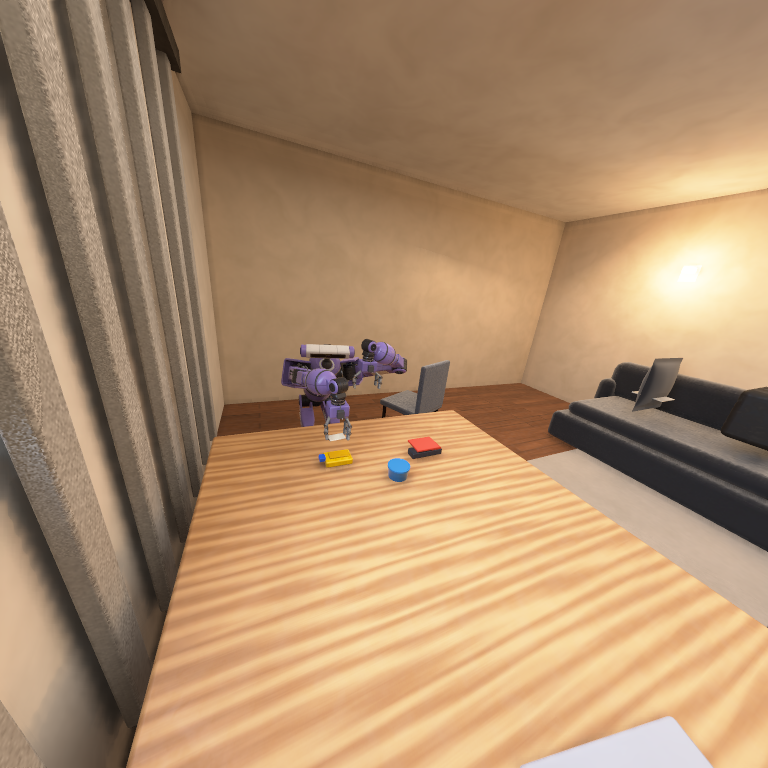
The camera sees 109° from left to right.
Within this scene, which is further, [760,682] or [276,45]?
[276,45]

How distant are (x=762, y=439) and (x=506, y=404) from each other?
7.894 ft

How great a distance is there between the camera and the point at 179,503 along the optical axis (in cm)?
128.9

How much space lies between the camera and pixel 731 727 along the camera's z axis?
58.2cm

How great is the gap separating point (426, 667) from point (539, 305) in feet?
18.11

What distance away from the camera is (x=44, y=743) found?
1.851 ft

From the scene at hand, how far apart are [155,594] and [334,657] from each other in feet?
3.28

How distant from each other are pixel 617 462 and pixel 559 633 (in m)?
2.80

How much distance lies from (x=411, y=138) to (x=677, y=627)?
3441 millimetres

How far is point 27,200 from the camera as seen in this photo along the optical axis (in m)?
0.60

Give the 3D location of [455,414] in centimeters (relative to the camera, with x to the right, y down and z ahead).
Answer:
(51.6, 22.0, 196.2)

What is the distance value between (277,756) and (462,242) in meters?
4.55

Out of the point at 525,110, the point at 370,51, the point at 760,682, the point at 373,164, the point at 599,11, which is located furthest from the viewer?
the point at 373,164

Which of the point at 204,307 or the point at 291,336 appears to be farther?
the point at 291,336

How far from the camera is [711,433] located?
2.69 meters

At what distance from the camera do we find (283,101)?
2140 mm

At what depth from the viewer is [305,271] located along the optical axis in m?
3.22

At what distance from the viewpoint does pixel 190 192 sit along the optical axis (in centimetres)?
220.3

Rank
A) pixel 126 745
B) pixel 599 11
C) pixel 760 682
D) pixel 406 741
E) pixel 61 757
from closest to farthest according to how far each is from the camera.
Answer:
pixel 406 741 < pixel 61 757 < pixel 760 682 < pixel 126 745 < pixel 599 11

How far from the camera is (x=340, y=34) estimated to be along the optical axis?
1513 millimetres

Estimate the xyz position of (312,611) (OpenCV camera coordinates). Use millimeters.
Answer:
(-187, 596, 712)

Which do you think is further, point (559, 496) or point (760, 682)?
point (559, 496)

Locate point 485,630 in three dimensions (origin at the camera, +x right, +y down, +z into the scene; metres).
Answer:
(0.265, 0.643, 0.708)
